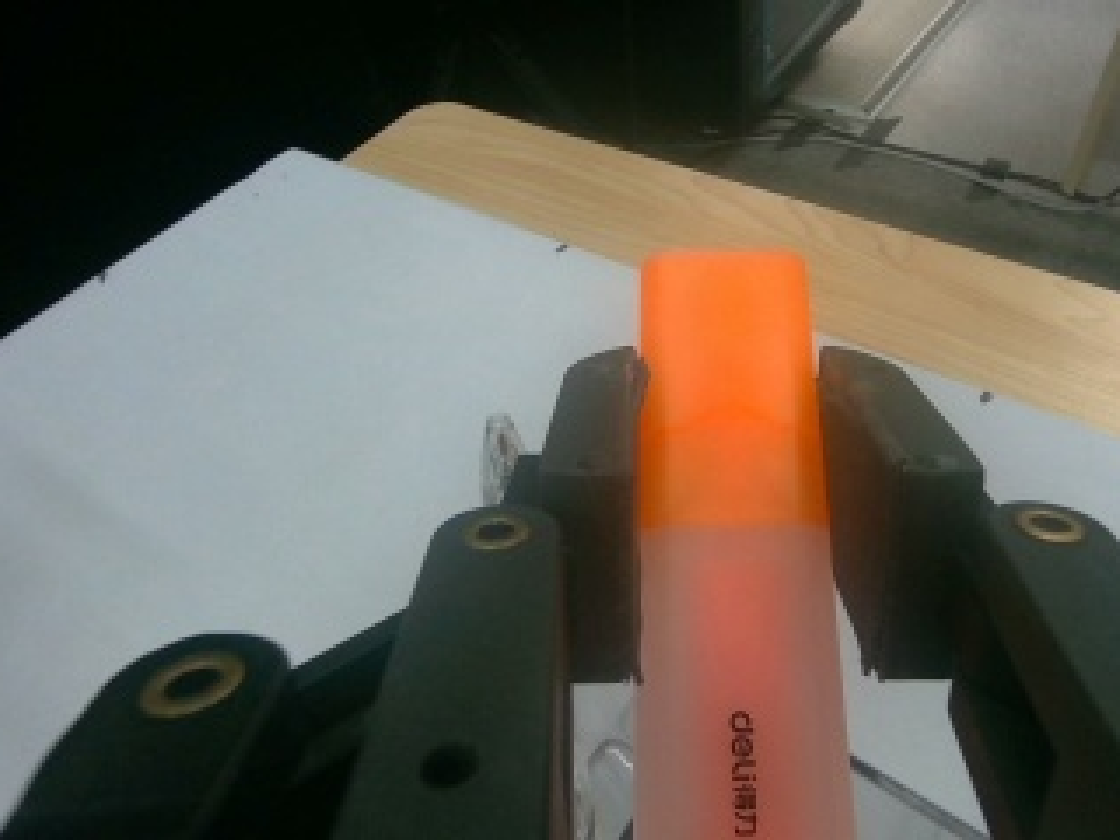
Q1. What's the depth of the orange highlighter at pixel (x=740, y=698) in this frame, in millimetres?
A1. It's 73 mm away.

Q2. For a two-finger grasp, how wide is the solid orange cap at pixel (x=729, y=414), in millimetres?
A2. It measures about 19 mm.

Q3. What is the true 3D distance from the orange highlighter at pixel (x=740, y=698) to the solid orange cap at pixel (x=729, y=414), in millimetres?
A3. That's roughly 30 mm.

Q4. How far is the solid orange cap at pixel (x=729, y=414) from me, looking through this camera, in millimetres?
A4. 86 mm from the camera.

